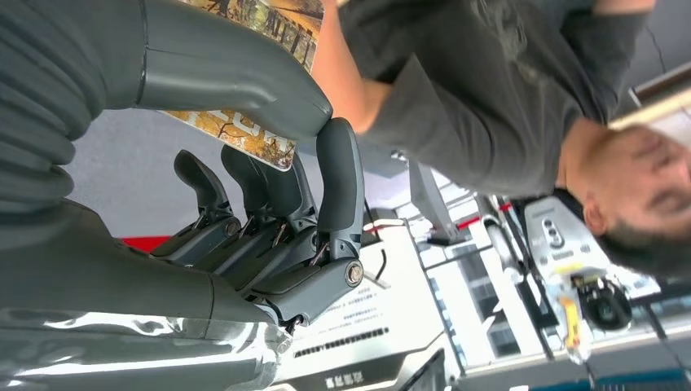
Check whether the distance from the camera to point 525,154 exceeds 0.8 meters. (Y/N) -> N
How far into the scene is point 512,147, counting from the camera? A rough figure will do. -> 0.57 meters
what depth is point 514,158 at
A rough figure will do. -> 0.58 meters
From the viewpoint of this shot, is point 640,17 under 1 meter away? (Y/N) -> Y
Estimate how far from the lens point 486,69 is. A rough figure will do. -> 0.57 meters
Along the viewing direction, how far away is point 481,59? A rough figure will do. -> 0.58 meters
